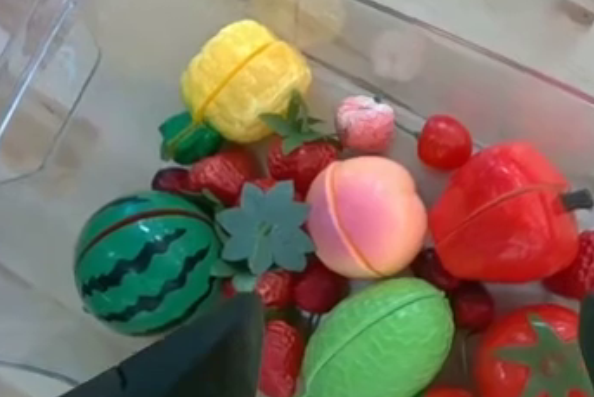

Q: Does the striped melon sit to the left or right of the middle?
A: Left
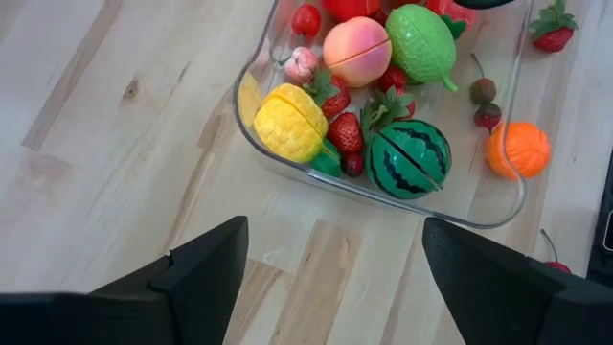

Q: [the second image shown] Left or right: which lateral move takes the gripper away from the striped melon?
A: Left
